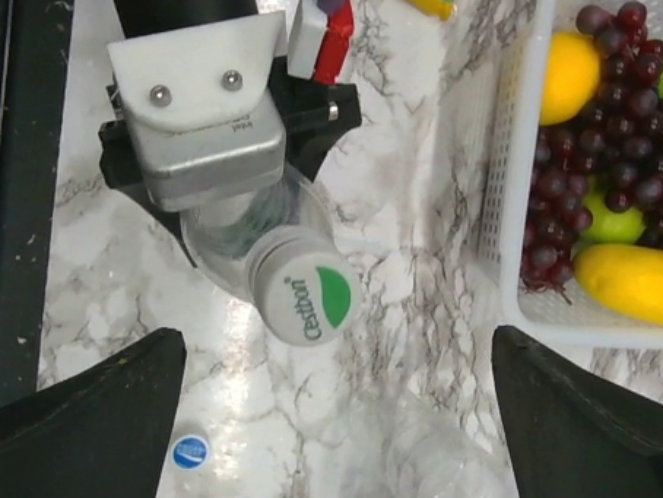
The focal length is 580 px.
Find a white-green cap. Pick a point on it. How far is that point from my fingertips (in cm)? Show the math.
Where the fingertips would meet: pixel (335, 340), depth ≈ 14.9 cm
White-green cap: pixel (304, 284), depth ≈ 16.9 cm
Ahead = object depth - fingertip depth = 16.9 - 14.9 = 2.0 cm
Right of the fingertips ≈ -1.0 cm
Down from the fingertips ≈ -1.4 cm
Distance = √(ahead² + right² + down²) = √(2.0² + (-1.0)² + (-1.4)²) = 2.6 cm
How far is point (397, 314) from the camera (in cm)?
48.0
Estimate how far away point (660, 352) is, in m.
0.582
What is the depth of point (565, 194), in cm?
42.8
